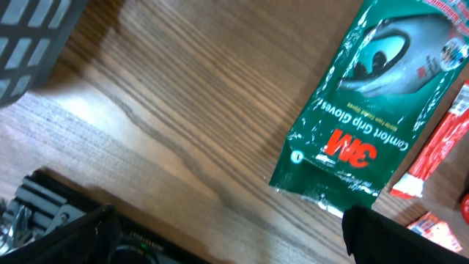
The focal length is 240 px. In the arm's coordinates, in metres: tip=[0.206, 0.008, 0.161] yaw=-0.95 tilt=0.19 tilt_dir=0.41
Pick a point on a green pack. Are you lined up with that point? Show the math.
Green pack: at (399, 59)
Going straight down, the gripper lands at: (227, 121)
Offset right in the picture ≈ 0.171 m
Offset up in the picture ≈ 0.067 m
Picture right, in the arm's axes = (cos(yaw), sin(yaw)) = (cos(-0.95), sin(-0.95)) = (0.582, -0.813)
Picture up, in the arm's axes = (-sin(yaw), cos(yaw)) = (0.813, 0.582)
Move = offset right · picture right + offset up · picture up = 0.171 · (0.582, -0.813) + 0.067 · (0.813, 0.582) = (0.154, -0.100) m
New position = tip + move = (0.206, 0.008) + (0.154, -0.100) = (0.360, -0.092) m
Distance to move = √(0.154² + (-0.100)²) = 0.184 m
Lined up (within 0.02 m)? 0.184 ≥ 0.02, so no
